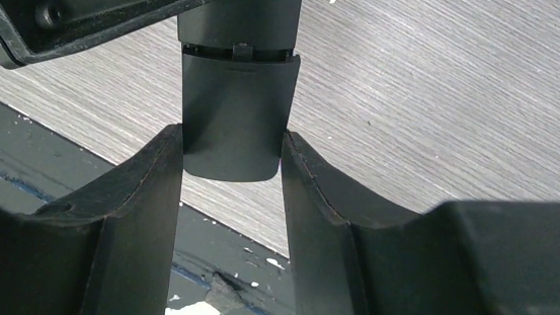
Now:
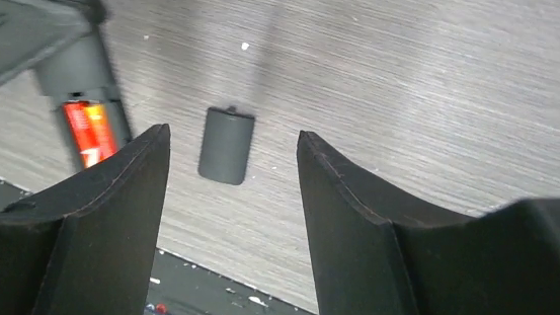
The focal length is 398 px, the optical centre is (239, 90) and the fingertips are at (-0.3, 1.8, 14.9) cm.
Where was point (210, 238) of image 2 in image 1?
[239, 197]
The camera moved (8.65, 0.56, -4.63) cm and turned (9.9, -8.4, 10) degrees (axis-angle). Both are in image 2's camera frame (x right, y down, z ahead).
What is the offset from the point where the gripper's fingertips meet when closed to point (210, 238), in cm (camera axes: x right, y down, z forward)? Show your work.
Same point in image 1: (239, 197)
Lens distortion: small
Without the rotation = (239, 197) rotated by (-9.9, 8.4, -10) degrees = (326, 270)
Disparity in x = 326 - 210 = 116 px
Pixels from centre = 326 - 239 = 87 px
Depth = (focal length × move right - pixels from centre × move ahead) / disparity = (398 × 8.65 - 87 × (-4.63)) / 116 = (3442.7 - (-402.81)) / 116 = 3845.51 / 116 = 33.2 cm
Right of the camera = (x - centre x) × depth / focal length = (210 - 239) × 33.2 / 398 = -2.4 cm
Down from the camera = (y - centre y) × depth / focal length = (238 - 90) × 33.2 / 398 = 12.3 cm
Offset = (right, down, depth) - fingertips = (-2.4, 12.3, 33.2) - (-0.3, 1.8, 14.9) = (-2.1, 10.5, 18.3) cm
Between the fingers? no
